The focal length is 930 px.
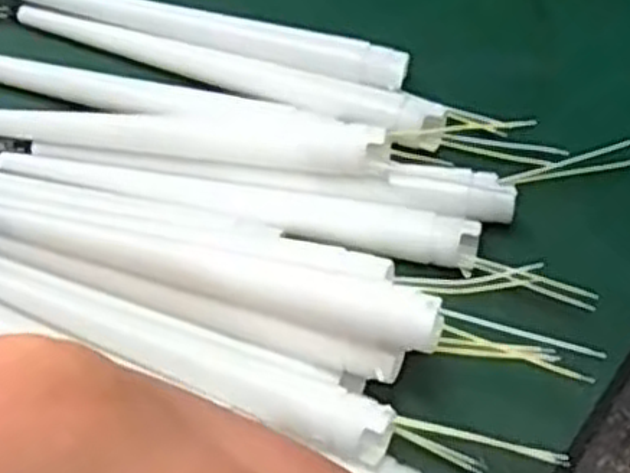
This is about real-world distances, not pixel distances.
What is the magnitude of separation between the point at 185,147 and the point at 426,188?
56 millimetres

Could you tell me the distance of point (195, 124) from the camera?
0.218 metres

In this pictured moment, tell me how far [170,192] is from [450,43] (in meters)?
0.083

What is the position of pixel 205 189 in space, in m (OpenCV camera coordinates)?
(-0.025, -0.011, 0.210)

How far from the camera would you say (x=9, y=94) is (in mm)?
228

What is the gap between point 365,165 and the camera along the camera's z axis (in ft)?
0.668

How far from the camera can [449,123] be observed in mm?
221

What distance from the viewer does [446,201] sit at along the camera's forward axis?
0.206 meters

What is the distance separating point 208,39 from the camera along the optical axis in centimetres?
22.5

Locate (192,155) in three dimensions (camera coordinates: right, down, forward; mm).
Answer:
(-28, -19, 214)

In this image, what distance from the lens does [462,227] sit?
0.203 metres

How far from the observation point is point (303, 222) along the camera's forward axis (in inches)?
8.06

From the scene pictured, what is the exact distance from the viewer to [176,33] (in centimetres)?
22.7

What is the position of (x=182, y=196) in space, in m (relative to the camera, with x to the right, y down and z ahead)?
(-0.030, -0.009, 0.209)
